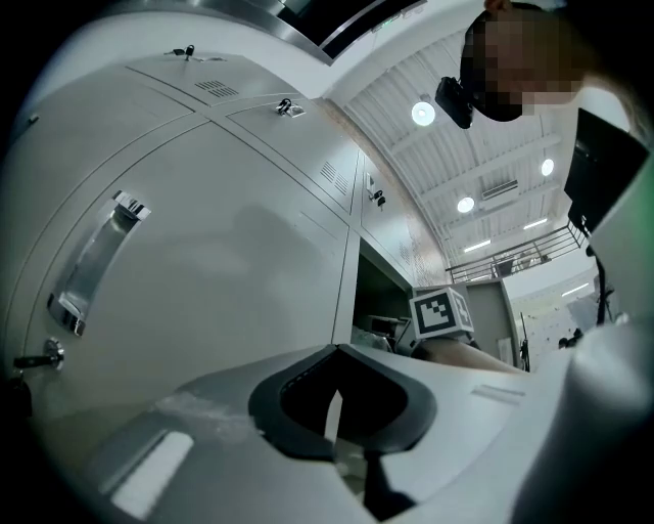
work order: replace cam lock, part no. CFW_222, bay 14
Between the closed locker door at (235, 256) and the surface at (371, 155), which is further from where the shot was taken?
=> surface at (371, 155)
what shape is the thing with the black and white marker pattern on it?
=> it's shaped like a cube.
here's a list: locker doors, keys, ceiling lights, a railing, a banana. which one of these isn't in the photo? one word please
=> banana
Say whether the surface at (248, 275) sits closer to the lens than the surface at (376, 157) does. (Y/N)
=> Y.
Is the surface at (459, 248) farther from the camera than the surface at (354, 184), or is it the other way around?
=> surface at (459, 248)
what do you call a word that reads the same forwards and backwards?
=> a word that reads the same both ways is called a palindrome.
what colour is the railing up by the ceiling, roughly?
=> the railing looks grey.
Estimate the camera's range to the surface at (254, 233). Report lengths in feet.
=> 0.4
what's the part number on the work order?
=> the part number is CFW_222.
